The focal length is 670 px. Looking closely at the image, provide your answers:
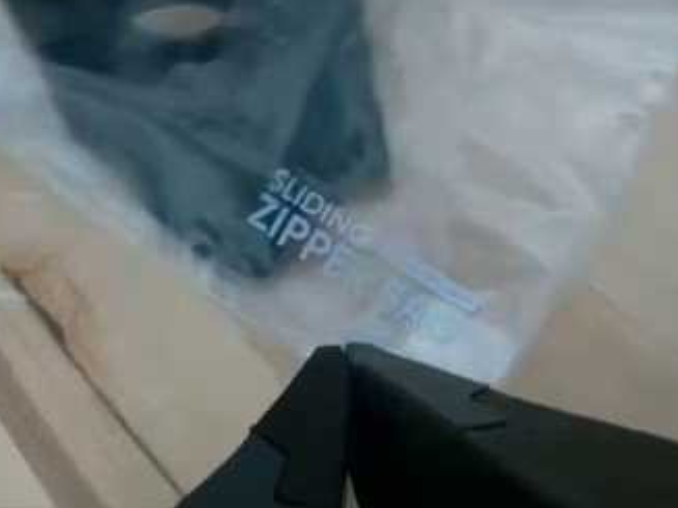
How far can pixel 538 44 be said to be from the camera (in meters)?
0.13

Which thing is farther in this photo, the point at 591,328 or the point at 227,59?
the point at 227,59

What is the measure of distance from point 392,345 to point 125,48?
89 mm

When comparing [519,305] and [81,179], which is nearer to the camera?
[519,305]

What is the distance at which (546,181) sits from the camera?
11.9cm

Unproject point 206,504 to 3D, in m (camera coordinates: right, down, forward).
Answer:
(-0.012, 0.022, 0.057)

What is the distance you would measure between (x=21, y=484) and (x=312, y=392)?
0.06m

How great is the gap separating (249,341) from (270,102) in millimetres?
49

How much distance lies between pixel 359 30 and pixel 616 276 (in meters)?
0.07

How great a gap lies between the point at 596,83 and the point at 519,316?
0.05m

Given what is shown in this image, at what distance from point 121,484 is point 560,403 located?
7.3 centimetres

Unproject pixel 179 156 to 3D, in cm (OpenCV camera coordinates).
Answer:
(-3.2, -2.0, 13.3)

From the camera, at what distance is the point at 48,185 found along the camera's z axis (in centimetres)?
13.5

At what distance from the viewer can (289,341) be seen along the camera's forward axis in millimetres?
115

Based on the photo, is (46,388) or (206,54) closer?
(46,388)

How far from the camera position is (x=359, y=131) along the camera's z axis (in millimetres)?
128

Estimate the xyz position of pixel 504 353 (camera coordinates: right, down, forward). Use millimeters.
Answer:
(26, 16, 109)

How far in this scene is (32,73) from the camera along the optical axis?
0.15m

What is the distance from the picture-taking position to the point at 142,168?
5.24 inches

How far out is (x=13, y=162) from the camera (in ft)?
0.46

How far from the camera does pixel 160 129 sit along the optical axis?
0.445 ft
